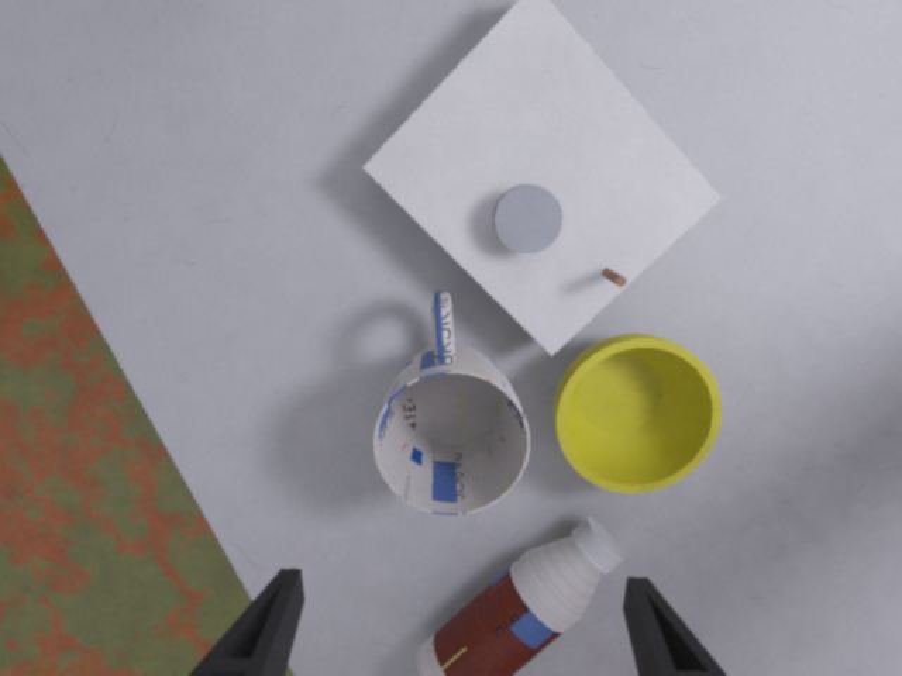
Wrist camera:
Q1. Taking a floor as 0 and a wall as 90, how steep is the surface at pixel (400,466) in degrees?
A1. 87 degrees

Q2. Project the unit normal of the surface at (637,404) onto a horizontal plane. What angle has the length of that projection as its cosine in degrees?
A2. 90 degrees

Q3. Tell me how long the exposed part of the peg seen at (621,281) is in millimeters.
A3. 27 millimetres

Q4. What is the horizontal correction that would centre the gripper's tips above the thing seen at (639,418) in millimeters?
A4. 106 millimetres

